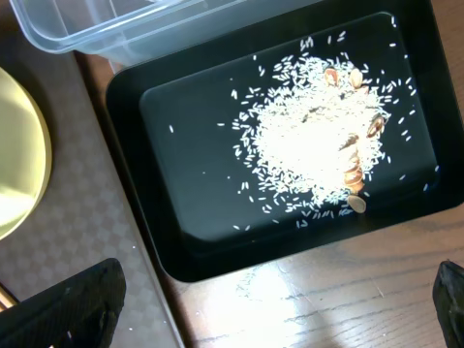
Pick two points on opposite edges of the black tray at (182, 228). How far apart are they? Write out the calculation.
Physical size ~ 27.5 cm
Opposite edges: (126, 168), (449, 76)
Size in pixels = sqrt((449 - 126)**2 + (168 - 76)**2) = 336 px
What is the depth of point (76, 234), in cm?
31.0
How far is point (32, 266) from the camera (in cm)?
31.5
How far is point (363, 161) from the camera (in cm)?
29.1
